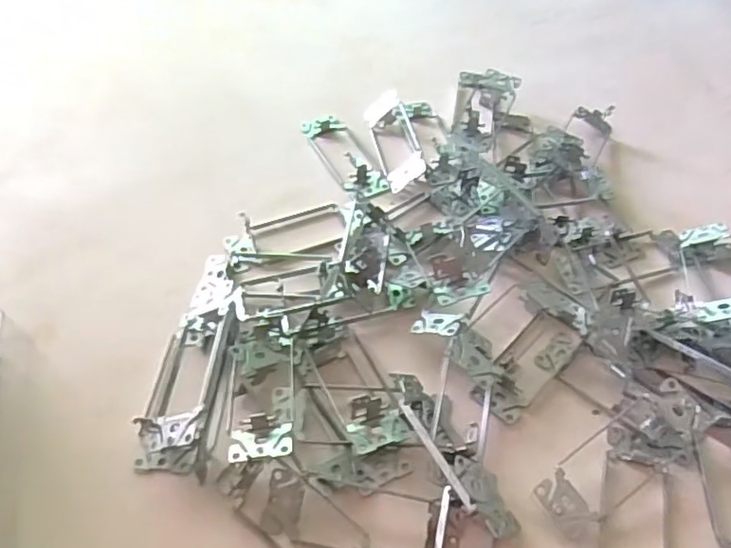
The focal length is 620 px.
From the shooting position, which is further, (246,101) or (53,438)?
(246,101)

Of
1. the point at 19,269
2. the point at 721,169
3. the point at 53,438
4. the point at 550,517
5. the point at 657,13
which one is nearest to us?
the point at 550,517

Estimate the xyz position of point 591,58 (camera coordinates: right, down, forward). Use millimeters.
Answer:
(223, -213, 604)

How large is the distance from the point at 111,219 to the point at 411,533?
12.59 inches

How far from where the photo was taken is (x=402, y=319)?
1.364 ft

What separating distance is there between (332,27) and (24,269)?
375 mm

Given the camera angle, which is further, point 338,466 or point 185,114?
point 185,114

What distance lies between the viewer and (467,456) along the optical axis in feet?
1.094

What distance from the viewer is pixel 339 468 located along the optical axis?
34.8 cm

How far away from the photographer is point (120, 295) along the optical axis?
440 millimetres

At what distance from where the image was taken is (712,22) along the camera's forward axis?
0.644 meters

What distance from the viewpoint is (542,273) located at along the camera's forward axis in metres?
0.435

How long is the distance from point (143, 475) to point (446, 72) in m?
0.426

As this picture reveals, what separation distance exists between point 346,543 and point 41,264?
290 millimetres

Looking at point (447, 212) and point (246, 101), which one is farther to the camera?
point (246, 101)

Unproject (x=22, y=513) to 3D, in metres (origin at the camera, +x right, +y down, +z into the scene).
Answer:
(-0.184, 0.129, 0.347)

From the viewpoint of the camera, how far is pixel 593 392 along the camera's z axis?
383 millimetres

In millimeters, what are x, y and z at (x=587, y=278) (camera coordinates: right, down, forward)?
(156, 3, 431)

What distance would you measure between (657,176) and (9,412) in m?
0.496

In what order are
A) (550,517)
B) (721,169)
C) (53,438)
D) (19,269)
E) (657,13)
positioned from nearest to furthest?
(550,517)
(53,438)
(19,269)
(721,169)
(657,13)

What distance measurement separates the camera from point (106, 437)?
1.223 ft

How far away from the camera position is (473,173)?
47.2 centimetres
